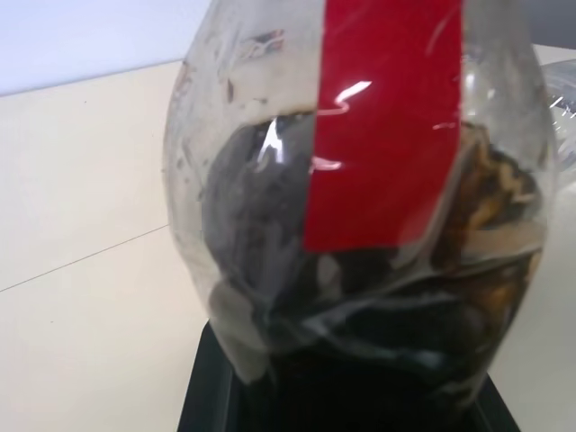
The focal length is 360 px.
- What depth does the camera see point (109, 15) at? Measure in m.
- 0.468 m
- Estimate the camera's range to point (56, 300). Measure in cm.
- 17.9 cm
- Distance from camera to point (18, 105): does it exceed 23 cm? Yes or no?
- yes
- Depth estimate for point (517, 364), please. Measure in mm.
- 143 mm
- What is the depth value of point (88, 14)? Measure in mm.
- 457 mm
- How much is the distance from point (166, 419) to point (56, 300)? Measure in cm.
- 9.3 cm
